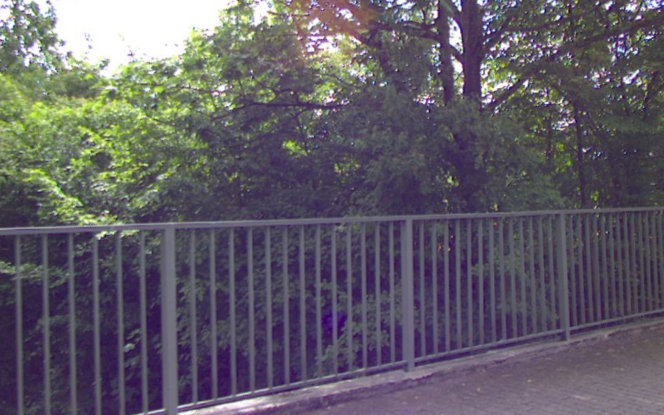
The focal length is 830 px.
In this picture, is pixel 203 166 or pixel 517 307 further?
pixel 203 166

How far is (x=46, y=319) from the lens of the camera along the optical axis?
10.6 meters

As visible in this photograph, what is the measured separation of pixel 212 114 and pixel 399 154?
123 inches

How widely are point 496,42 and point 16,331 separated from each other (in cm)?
960

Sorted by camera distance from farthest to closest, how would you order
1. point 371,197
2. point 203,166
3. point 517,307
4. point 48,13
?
point 48,13, point 203,166, point 371,197, point 517,307

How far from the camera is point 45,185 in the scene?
9.45m

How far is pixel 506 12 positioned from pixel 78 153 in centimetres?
654

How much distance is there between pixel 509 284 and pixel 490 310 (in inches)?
15.1

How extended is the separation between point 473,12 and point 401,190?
2080 mm

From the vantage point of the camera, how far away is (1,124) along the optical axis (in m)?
12.1

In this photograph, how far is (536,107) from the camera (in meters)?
11.8

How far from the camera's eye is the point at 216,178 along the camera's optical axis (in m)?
9.82

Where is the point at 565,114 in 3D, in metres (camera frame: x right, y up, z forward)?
(3.13, 1.21, 11.21)

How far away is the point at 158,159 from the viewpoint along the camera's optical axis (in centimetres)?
1066

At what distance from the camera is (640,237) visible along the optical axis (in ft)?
32.4

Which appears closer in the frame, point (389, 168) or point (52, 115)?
point (389, 168)

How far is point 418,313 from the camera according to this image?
8.20 meters

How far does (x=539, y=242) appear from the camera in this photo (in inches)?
321

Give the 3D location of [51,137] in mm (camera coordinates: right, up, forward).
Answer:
(-3704, 900, 10761)

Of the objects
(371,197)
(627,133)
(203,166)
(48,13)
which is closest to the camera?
(371,197)

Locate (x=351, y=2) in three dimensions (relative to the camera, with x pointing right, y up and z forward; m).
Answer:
(0.18, 1.81, 7.56)

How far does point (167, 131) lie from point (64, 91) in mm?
4158

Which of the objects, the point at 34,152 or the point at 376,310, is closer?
the point at 376,310
